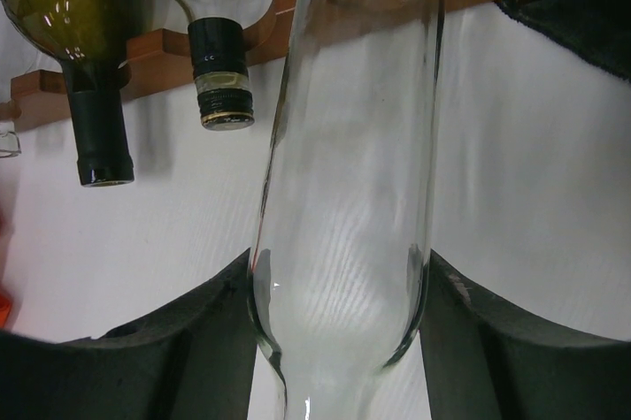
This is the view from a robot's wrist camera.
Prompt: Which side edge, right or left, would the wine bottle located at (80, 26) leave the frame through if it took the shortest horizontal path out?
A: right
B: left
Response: B: left

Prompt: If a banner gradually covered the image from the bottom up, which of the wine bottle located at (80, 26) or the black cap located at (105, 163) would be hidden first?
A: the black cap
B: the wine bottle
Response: A: the black cap

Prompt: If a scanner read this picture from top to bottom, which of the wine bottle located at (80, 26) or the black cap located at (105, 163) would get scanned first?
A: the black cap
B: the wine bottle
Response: B: the wine bottle

